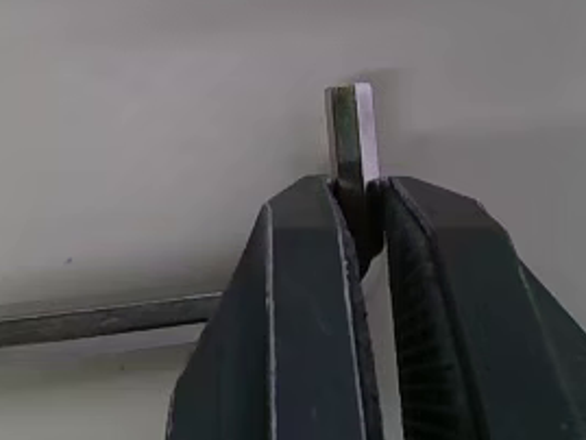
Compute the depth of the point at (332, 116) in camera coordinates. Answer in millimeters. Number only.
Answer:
109
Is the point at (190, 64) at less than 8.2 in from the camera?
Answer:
yes
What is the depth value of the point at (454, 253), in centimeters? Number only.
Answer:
7.7
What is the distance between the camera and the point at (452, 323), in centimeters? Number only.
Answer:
7.2
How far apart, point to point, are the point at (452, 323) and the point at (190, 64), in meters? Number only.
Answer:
0.052
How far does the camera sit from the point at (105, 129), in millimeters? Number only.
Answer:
107
